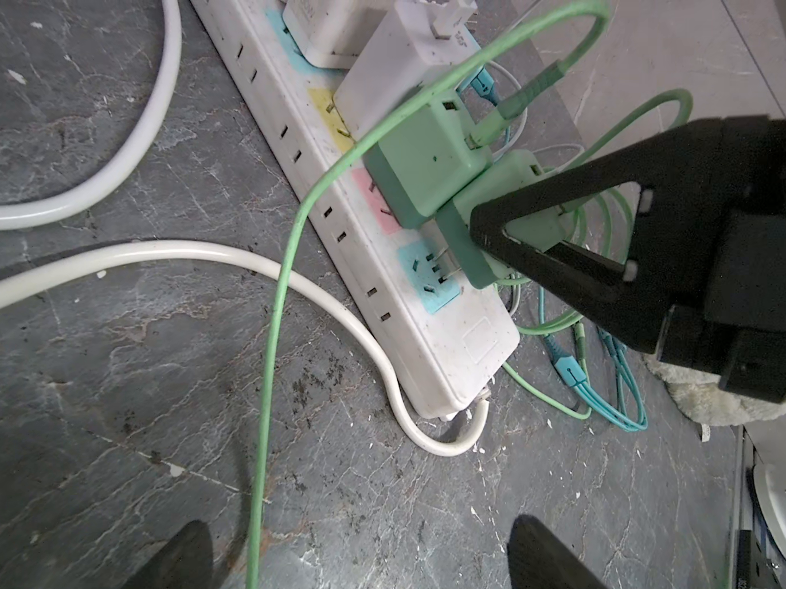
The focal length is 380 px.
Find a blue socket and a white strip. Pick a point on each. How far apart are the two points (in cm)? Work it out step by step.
Blue socket: pixel (430, 279), depth ≈ 19.4 cm
White strip: pixel (438, 333), depth ≈ 18.6 cm
Offset in the image plane ≈ 2.5 cm
Depth offset = 19.4 - 18.6 = 0.8 cm
Total distance = sqrt(offset in the image plane^2 + depth offset^2) = sqrt(2.5^2 + 0.8^2) = 2.6 cm
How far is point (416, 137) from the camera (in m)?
0.166
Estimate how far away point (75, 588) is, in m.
0.106
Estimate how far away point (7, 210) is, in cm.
12.0
